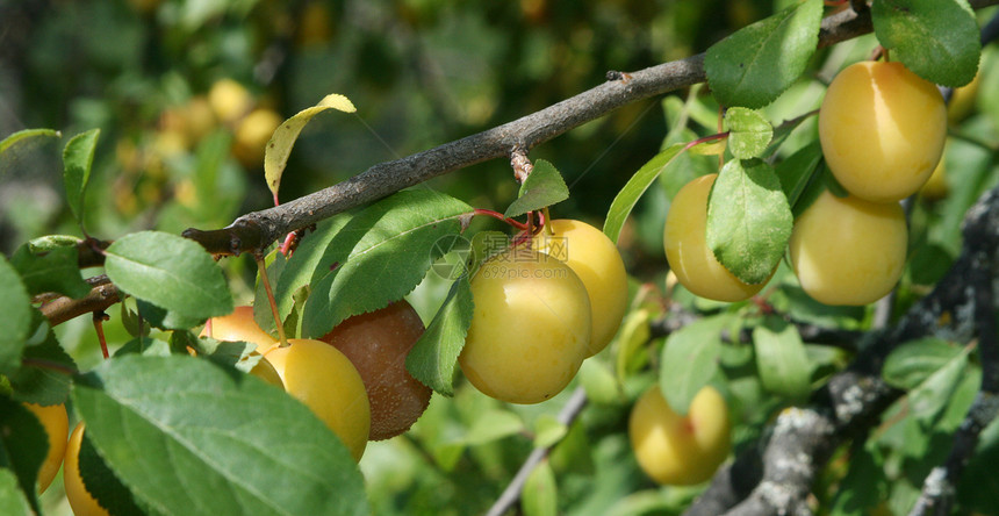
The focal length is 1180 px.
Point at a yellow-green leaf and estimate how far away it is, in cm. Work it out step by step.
Pixel: (292, 135)
Opposite edges: (264, 174), (336, 93)
Size in the image = √((336 - 264)² + (174 - 93)²) = 108 px
Actual size ≈ 2.5 cm
Depth = focal length × actual size / size in the image = 1180 × 2.5 / 108 = 27.3 cm
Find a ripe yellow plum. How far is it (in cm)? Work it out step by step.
Pixel: (525, 327)
Opposite edges: (512, 402), (538, 252)
Size in the image = √((538 - 512)² + (402 - 252)²) = 152 px
Actual size ≈ 3.3 cm
Depth = focal length × actual size / size in the image = 1180 × 3.3 / 152 = 25.6 cm
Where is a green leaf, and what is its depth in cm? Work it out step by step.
Pixel: (379, 257)
Opposite edges: (302, 322), (448, 196)
Size in the image = √((448 - 302)² + (322 - 196)²) = 193 px
Actual size ≈ 4.3 cm
Depth = focal length × actual size / size in the image = 1180 × 4.3 / 193 = 26.3 cm
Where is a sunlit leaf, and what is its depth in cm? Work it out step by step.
Pixel: (169, 274)
Opposite edges: (108, 246), (232, 306)
Size in the image = √((232 - 108)² + (306 - 246)²) = 138 px
Actual size ≈ 2.6 cm
Depth = focal length × actual size / size in the image = 1180 × 2.6 / 138 = 22.2 cm
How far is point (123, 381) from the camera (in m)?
0.216
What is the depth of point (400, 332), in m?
0.282
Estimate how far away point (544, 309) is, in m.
0.250
